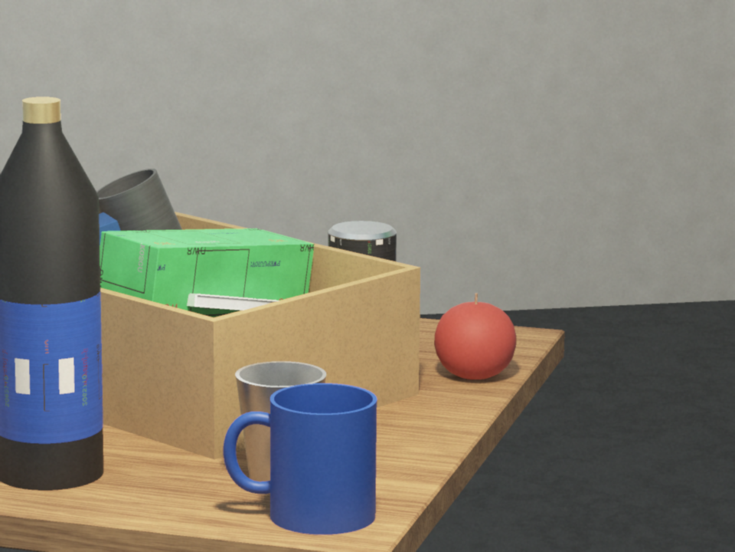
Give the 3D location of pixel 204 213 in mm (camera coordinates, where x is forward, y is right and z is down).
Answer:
(4774, -320, -123)

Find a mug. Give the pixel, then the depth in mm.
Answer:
(315, 458), 1849 mm

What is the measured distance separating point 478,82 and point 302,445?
3031mm

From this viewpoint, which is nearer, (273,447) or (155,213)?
(273,447)

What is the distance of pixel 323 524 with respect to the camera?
1862mm

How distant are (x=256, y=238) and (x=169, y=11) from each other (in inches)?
97.76

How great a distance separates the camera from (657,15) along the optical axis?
15.971 ft

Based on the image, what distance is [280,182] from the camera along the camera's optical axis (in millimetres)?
4790

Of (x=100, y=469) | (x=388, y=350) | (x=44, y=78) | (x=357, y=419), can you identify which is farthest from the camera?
(x=44, y=78)

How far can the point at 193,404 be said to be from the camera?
2.043 metres

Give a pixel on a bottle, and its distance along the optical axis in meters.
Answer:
(49, 311), 1.921 meters

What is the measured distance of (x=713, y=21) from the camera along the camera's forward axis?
16.062 ft

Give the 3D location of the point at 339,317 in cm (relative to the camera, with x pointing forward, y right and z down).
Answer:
(212.4, -2.4, 3.6)

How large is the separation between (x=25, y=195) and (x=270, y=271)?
0.365 meters

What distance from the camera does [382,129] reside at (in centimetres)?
480.7

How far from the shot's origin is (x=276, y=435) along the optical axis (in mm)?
1867

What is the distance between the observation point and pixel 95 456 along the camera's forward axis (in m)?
1.976

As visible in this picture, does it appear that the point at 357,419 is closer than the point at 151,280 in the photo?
Yes

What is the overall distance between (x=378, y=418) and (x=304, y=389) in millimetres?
245
